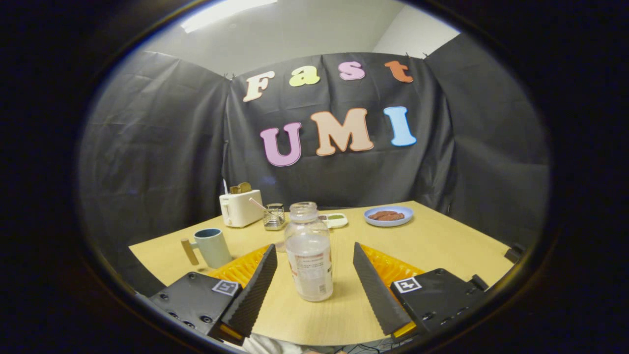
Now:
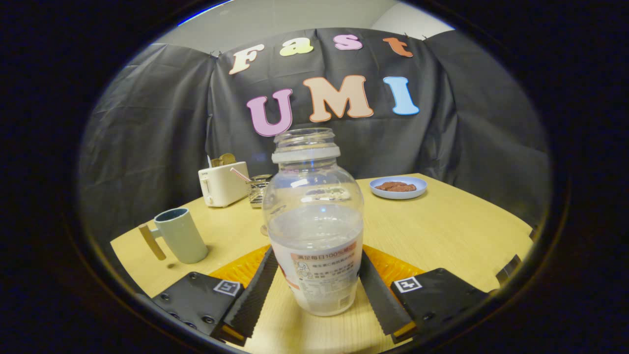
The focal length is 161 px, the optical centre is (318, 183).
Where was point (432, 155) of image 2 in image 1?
[428, 182]
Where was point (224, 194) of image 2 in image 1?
[242, 217]
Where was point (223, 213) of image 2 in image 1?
[241, 232]
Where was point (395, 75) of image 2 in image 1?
[394, 105]
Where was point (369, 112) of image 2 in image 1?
[370, 145]
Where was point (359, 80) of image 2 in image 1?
[361, 114]
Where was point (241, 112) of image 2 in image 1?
[254, 142]
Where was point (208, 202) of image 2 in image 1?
[227, 222]
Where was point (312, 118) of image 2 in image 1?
[319, 152]
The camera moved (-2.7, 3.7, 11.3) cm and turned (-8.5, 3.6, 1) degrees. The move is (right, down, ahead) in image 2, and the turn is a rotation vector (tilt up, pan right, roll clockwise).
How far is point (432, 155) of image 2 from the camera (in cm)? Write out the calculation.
Match in image 1: (428, 182)
Lens distortion: too large to triangulate
Depth by eye ≈ 69.2 cm
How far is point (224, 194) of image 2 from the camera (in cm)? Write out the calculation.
Match in image 1: (242, 217)
Lens distortion: too large to triangulate
Depth by eye ≈ 51.3 cm
